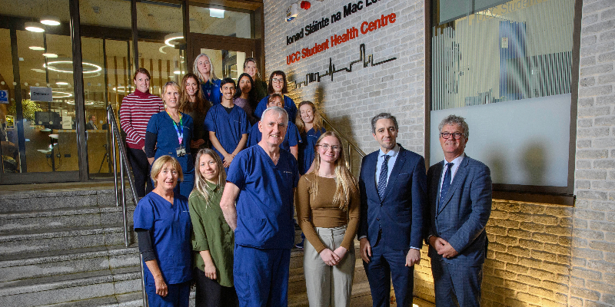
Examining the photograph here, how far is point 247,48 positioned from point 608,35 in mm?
6237

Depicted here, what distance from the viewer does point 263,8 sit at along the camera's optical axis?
791 cm

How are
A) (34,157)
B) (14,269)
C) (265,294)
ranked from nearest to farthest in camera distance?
1. (265,294)
2. (14,269)
3. (34,157)

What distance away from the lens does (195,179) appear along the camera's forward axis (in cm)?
251

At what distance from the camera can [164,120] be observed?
3.36 m

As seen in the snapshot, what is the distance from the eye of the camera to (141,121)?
150 inches

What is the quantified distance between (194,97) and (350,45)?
237 centimetres

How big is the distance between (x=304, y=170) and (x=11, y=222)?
8.95 ft

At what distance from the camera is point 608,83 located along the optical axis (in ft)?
8.83

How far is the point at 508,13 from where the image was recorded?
3.45 metres

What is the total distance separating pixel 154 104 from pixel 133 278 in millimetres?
1622

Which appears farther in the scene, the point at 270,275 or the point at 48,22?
the point at 48,22

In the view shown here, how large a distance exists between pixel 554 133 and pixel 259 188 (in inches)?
93.1

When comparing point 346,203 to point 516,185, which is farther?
point 516,185

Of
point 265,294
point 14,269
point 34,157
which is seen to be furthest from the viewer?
point 34,157

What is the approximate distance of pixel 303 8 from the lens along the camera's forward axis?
254 inches

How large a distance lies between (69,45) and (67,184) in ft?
7.17

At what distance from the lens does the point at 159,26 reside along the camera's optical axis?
22.9 ft

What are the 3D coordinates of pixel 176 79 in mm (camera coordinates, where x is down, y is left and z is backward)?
(-1311, 2316, -7094)

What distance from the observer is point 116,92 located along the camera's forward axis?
644cm

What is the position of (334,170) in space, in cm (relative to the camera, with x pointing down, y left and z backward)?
(10, -17, -248)

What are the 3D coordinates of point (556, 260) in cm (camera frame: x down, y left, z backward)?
(80, -186, -300)

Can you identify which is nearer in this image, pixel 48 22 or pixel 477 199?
pixel 477 199
